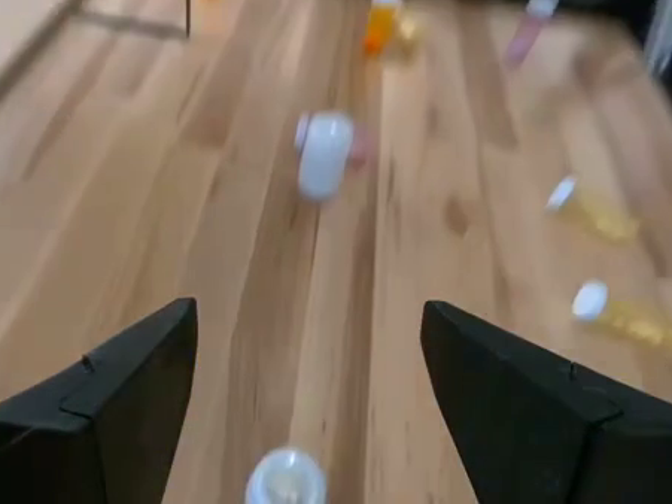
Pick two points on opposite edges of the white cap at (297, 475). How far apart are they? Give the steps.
Physical size ≈ 3.9 cm
Edges: (251, 475), (324, 475)
Apparent size = 324 − 251 = 73 px
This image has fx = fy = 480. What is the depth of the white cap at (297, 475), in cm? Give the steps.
Distance = focal length × physical size / apparent size = 480 × 3.9 / 73 = 25.6 cm
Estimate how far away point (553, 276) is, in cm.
35.8
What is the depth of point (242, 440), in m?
0.265
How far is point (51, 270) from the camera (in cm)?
31.5
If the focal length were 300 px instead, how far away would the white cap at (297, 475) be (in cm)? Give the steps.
Distance = focal length × physical size / apparent size = 300 × 3.9 / 73 = 16.0 cm
